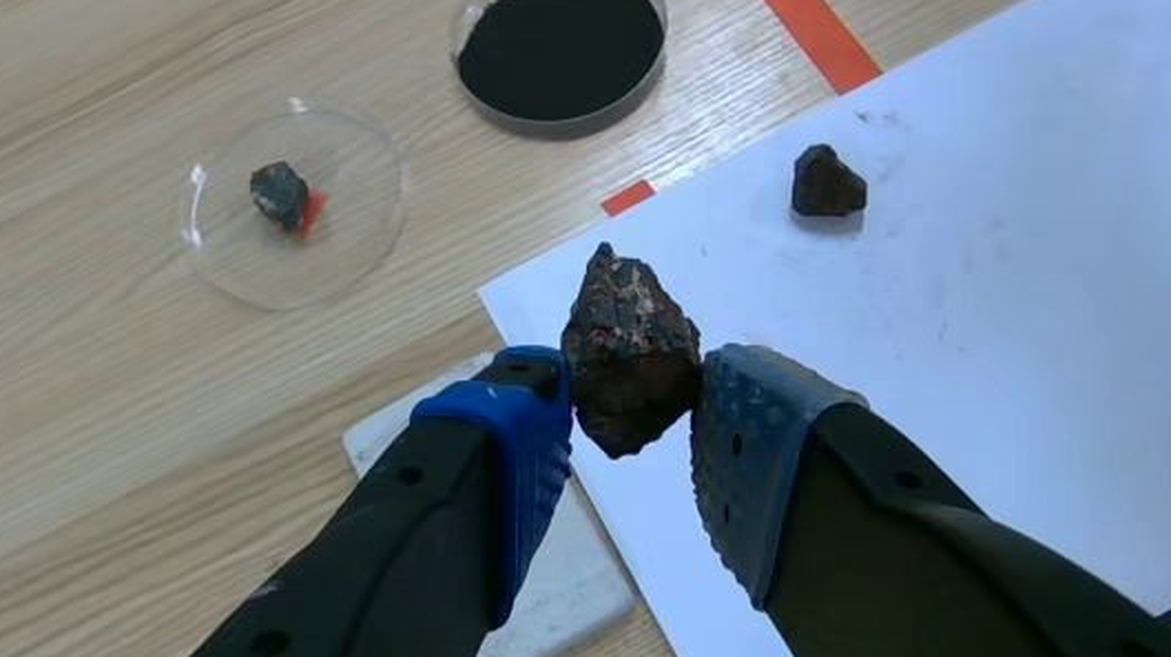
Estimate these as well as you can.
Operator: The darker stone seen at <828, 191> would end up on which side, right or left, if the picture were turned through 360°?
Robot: right
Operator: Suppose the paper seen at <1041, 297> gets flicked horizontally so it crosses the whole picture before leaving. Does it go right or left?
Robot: left
